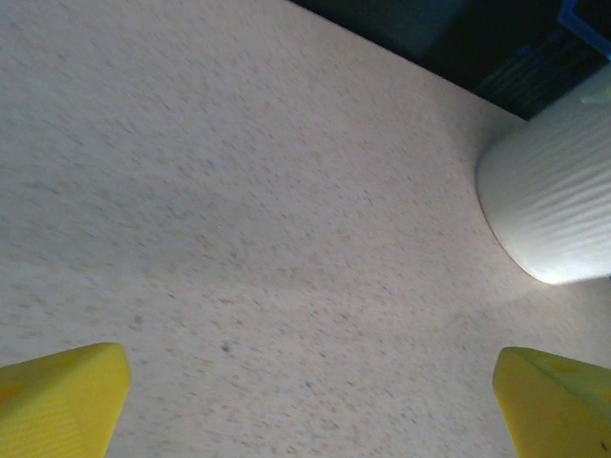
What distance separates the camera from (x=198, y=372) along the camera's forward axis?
25.4 centimetres

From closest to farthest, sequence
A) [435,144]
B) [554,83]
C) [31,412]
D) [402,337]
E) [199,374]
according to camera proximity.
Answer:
[31,412]
[199,374]
[402,337]
[435,144]
[554,83]

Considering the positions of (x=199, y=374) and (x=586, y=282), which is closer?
(x=199, y=374)

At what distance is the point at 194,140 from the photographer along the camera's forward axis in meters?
0.321

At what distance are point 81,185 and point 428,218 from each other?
35.0 centimetres

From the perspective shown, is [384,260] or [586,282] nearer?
[384,260]

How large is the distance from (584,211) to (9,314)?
1.675 feet

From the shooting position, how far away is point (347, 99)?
17.55 inches

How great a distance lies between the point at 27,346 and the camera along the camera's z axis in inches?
8.44

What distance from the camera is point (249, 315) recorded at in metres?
0.287

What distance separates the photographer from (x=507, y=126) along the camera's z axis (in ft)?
2.074

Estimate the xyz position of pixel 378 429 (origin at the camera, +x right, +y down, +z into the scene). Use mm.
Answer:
(60, 165, 302)

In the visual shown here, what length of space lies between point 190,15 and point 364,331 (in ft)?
1.163

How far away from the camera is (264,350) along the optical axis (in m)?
0.282

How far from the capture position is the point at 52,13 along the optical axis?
301mm

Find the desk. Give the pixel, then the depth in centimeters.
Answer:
[239, 191], 32.5 centimeters

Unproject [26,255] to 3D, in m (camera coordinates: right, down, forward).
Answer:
(-0.175, 0.017, 0.231)

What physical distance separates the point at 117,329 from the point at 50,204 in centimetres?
9.6
